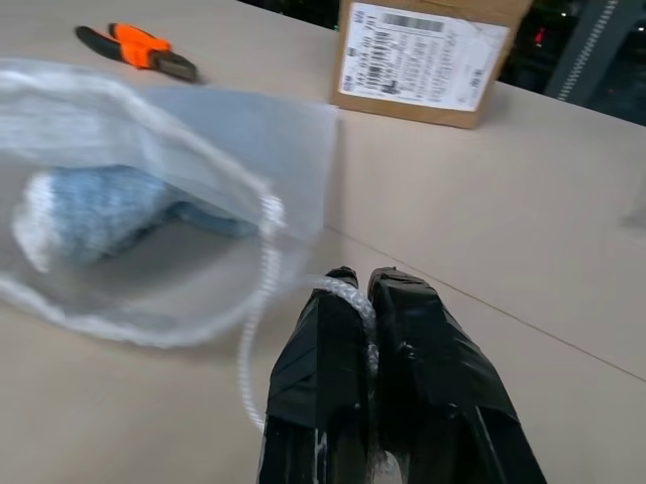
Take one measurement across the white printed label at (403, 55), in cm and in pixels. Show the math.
Actual size ~ 12.2 cm
Endpoints: (346, 47), (492, 69)
Size in the image = sqrt((492 - 346)**2 + (69 - 47)**2) = 148 px
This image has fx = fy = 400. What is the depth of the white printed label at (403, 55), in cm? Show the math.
Distance = focal length * actual size / size in the image = 400 * 12.2 / 148 = 33.0 cm
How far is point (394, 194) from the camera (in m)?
0.27
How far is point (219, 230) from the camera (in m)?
0.20
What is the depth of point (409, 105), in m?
0.35
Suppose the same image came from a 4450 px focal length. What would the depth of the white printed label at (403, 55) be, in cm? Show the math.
Distance = focal length * actual size / size in the image = 4450 * 12.2 / 148 = 366.8 cm
